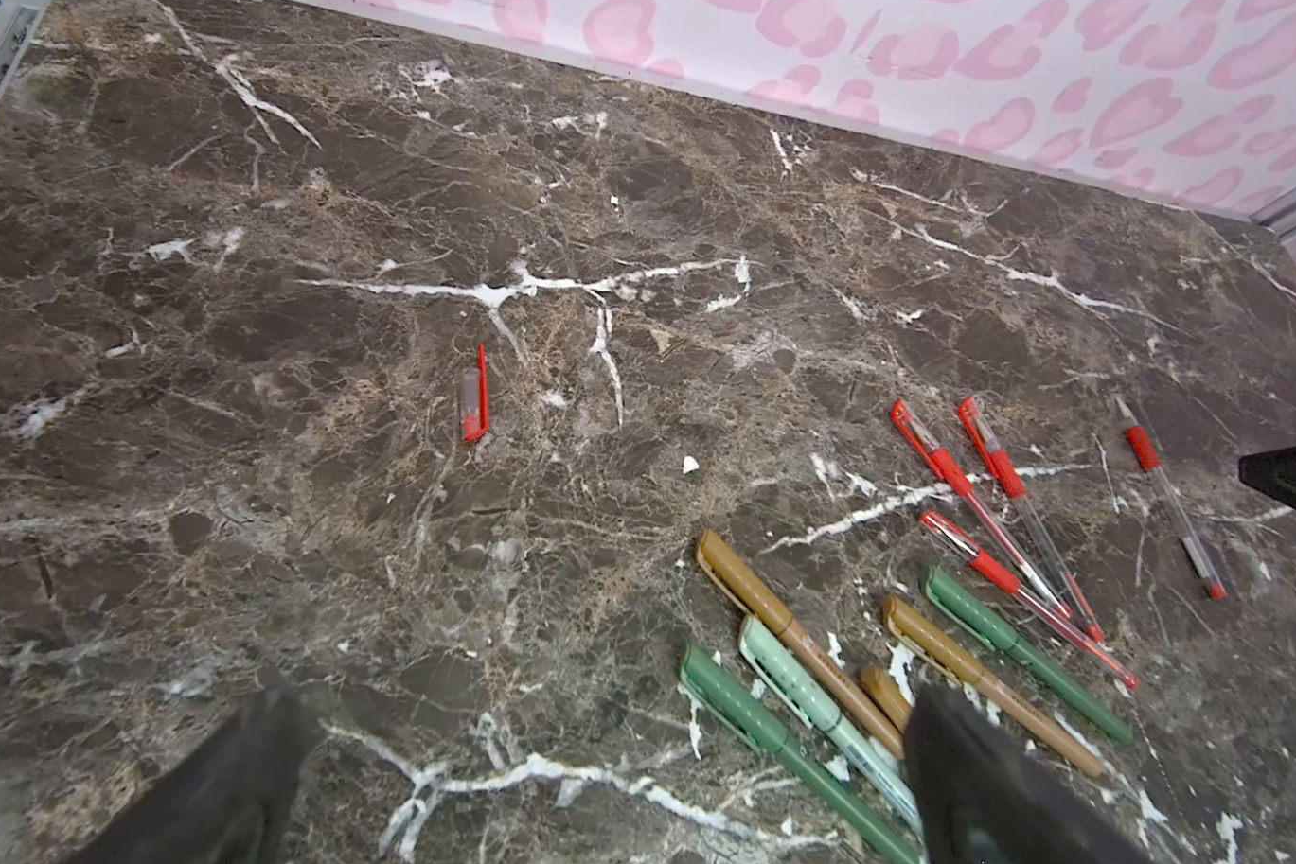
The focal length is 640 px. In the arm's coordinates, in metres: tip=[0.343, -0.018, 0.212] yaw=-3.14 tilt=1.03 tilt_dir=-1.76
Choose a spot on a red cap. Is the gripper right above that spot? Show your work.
Red cap: at (473, 396)
Going straight down, the gripper lands at: (456, 743)
Offset right in the picture ≈ -0.010 m, ignoring height (the point only appears right of the landing spot because of the viewpoint)
Offset up in the picture ≈ 0.146 m
Picture right, in the arm's axes = (cos(yaw), sin(yaw)) = (cos(-3.14), sin(-3.14)) = (-1.000, -0.002)
Picture up, in the arm's axes = (-sin(yaw), cos(yaw)) = (0.002, -1.000)
Move = offset right × picture right + offset up × picture up = -0.010 × (-1.000, -0.002) + 0.146 × (0.002, -1.000) = (0.010, -0.146) m
Target = tip + move = (0.343, -0.018) + (0.010, -0.146) = (0.353, -0.164) m
Length of the move = √(0.010² + (-0.146)²) = 0.146 m
Lined up (within 0.02 m)? 0.146 ≥ 0.02, so no
